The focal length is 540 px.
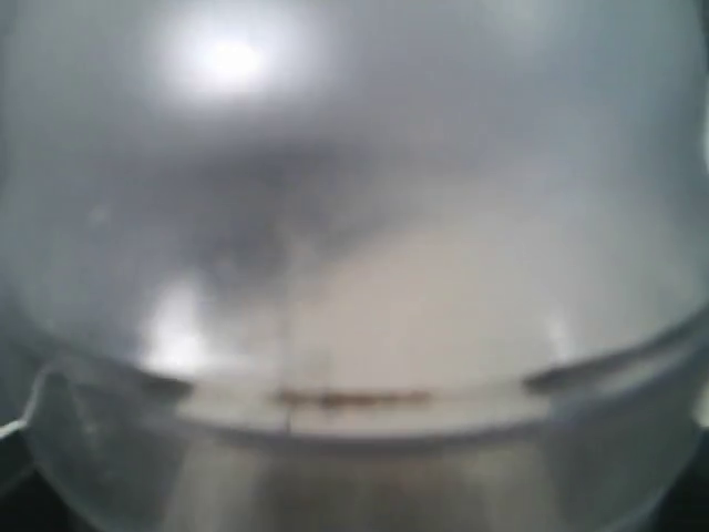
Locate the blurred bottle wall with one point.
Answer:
(355, 222)

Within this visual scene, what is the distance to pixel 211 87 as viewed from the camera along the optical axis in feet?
0.847

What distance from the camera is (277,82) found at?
25.7cm

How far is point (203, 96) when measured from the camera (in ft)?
0.847
